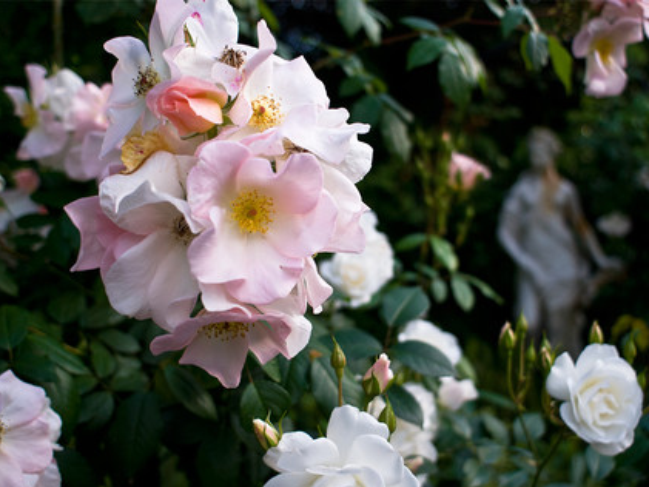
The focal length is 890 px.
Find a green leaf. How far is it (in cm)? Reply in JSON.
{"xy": [134, 432], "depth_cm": 54.3}
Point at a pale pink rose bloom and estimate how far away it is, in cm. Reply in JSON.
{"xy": [159, 245], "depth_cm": 40.5}
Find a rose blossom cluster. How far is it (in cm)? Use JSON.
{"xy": [63, 122], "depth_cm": 64.3}
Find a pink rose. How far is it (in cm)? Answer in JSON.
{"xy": [188, 104], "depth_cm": 39.3}
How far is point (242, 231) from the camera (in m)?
0.40
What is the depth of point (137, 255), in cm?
40.1
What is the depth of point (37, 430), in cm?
47.9
